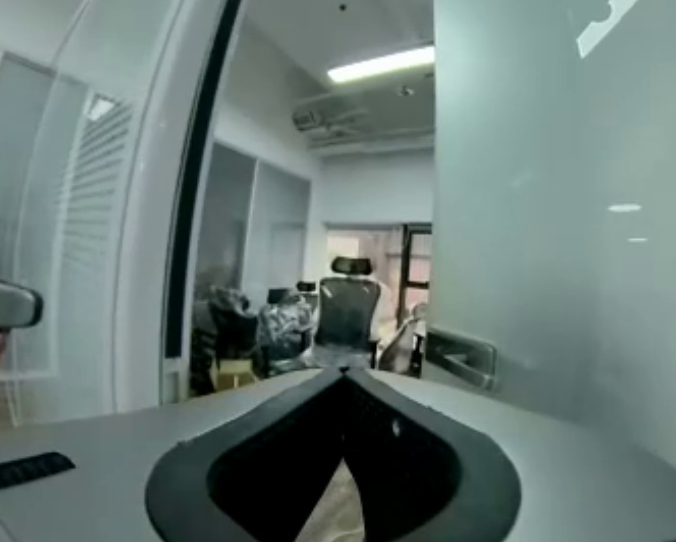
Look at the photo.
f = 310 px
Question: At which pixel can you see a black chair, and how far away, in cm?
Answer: (349, 296), 222.7 cm

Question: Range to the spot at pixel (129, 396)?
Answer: About 26.8 cm.

